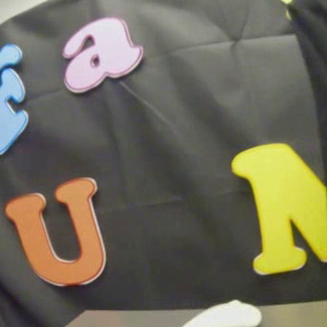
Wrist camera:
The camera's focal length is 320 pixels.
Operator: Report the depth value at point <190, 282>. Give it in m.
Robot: 0.703 meters.
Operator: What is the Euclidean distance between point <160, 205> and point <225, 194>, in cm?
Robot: 15.2 centimeters.
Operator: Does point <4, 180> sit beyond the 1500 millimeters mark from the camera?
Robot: No.
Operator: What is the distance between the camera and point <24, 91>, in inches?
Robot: 32.2 inches.
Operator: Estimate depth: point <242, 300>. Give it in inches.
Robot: 25.8 inches.
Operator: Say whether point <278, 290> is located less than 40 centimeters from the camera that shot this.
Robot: No.
